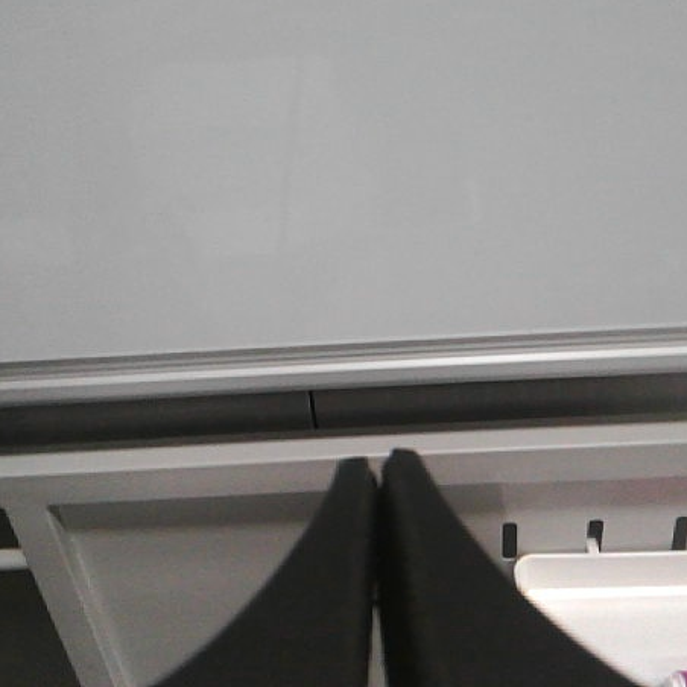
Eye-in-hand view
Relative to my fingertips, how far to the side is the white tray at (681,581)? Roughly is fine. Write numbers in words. Fifteen centimetres right.
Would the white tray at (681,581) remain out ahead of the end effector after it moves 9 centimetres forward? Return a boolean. True
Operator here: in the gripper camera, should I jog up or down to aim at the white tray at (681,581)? Down.
